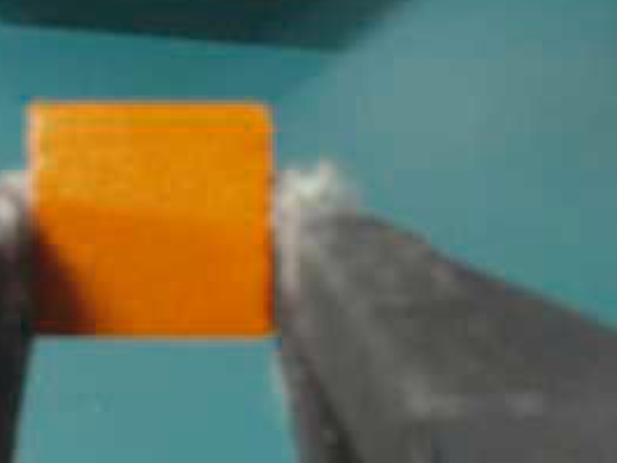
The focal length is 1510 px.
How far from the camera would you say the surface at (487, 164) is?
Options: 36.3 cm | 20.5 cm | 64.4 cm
36.3 cm
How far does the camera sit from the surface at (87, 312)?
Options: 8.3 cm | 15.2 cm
15.2 cm
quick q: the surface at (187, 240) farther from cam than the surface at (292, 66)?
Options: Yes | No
No
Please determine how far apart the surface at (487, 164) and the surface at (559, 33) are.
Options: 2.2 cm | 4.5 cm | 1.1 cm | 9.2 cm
4.5 cm
